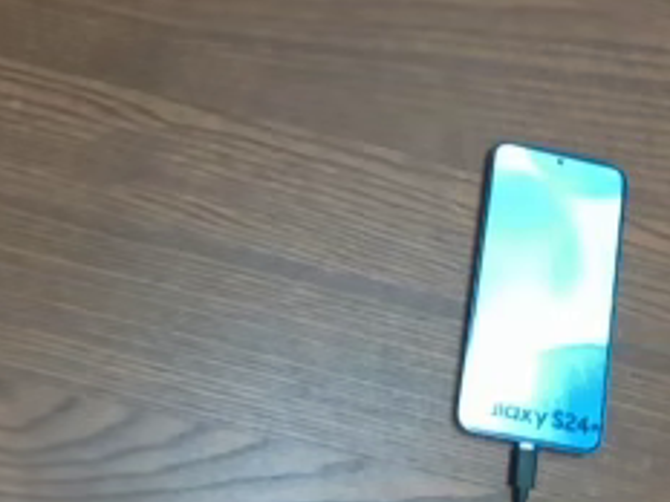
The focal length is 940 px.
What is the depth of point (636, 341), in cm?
49.2
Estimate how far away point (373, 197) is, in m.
0.49
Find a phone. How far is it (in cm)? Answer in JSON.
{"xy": [550, 229], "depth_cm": 48.7}
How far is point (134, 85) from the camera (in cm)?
48.0
